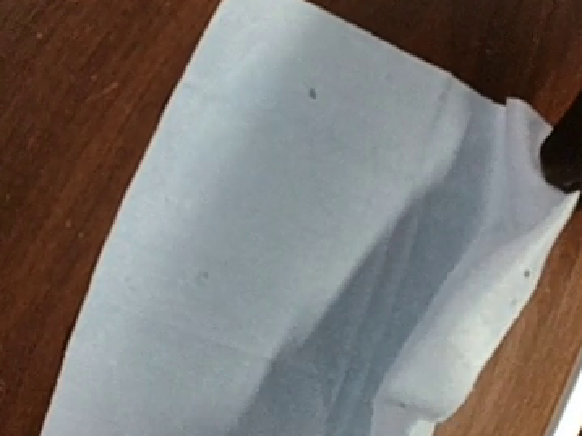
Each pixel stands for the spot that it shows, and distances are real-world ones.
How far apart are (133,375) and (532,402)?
108 mm

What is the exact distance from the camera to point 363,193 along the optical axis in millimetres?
131

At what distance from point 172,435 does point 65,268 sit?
0.04 m

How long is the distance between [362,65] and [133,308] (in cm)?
8.0

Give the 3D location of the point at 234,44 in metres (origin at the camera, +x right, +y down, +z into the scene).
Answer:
(-0.014, -0.042, 0.127)

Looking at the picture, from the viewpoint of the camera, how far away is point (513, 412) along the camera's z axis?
0.449ft

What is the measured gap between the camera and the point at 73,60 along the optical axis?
4.68 inches

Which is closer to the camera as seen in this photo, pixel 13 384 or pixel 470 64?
pixel 13 384

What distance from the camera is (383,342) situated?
0.426 ft

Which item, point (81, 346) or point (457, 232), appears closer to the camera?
point (81, 346)

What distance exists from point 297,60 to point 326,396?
0.08 metres

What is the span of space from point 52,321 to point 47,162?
35 millimetres

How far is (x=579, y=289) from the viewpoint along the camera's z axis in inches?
5.71

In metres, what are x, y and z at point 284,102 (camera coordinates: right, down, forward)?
(-0.002, -0.027, 0.128)

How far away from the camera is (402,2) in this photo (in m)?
0.14

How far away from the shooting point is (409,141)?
135mm

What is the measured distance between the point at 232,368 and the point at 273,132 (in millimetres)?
55

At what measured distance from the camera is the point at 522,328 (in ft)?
0.46

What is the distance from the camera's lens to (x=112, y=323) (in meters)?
0.12

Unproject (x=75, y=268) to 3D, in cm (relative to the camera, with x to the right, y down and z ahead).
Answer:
(-4.8, 1.1, 11.6)
